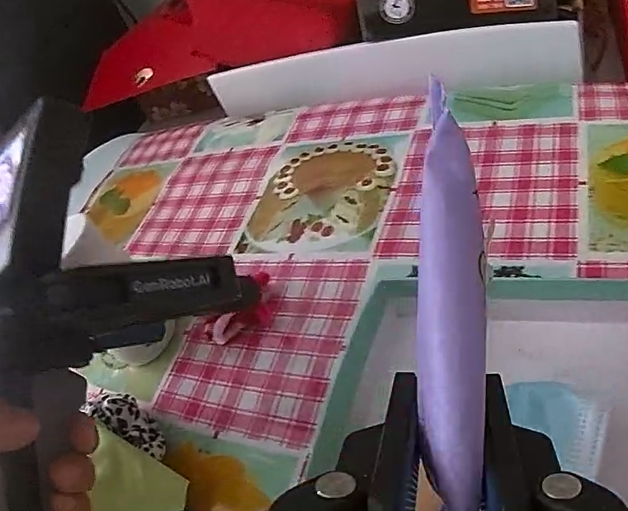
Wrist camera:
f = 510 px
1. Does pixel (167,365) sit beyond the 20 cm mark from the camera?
Yes.
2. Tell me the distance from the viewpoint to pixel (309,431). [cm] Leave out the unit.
25.5
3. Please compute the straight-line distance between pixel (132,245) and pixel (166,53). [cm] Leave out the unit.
34.0
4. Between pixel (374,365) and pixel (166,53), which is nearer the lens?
pixel (374,365)
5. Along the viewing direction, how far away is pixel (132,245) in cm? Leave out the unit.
44.8
